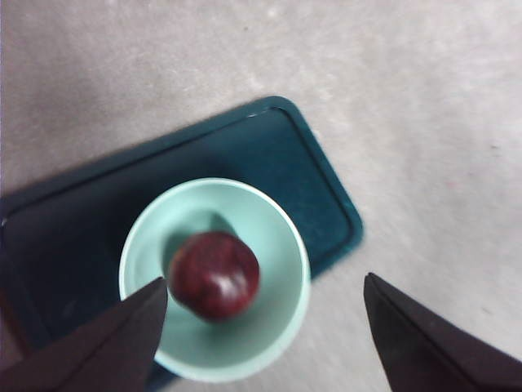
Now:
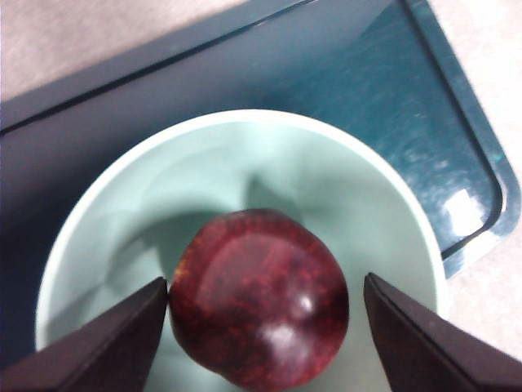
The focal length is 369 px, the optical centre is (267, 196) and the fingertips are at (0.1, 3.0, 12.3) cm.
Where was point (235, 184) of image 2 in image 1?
[203, 217]
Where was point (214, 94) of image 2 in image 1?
[192, 167]
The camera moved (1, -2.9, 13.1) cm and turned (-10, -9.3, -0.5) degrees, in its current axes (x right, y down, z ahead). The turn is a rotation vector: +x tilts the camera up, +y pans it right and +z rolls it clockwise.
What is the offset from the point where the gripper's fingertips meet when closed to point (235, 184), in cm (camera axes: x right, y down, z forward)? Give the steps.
Match in image 1: (203, 217)
Lens distortion: small
Without the rotation = (203, 217) rotated by (10, 9.3, 0.5) degrees = (264, 152)
Disparity in y = 152 - 184 = -32 px
Pixels from centre = 152 - 196 = -44 px
Depth = (focal length * move down - pixels from centre * move ahead) / disparity = (369 * (-2.9) - (-44) * 13.1) / (-32) = (-1070.1 - (-576.4)) / (-32) = -493.7 / (-32) = 15.4 cm
Right of the camera = (x - centre x) * depth / focal length = (235 - 267) * 15.4 / 369 = -1.3 cm
Down from the camera = (y - centre y) * depth / focal length = (184 - 196) * 15.4 / 369 = -0.5 cm
Offset = (right, down, depth) - fingertips = (-1.3, -0.5, 15.4) - (0.1, 3.0, 12.3) = (-1.4, -3.5, 3.1) cm
Between the fingers? no
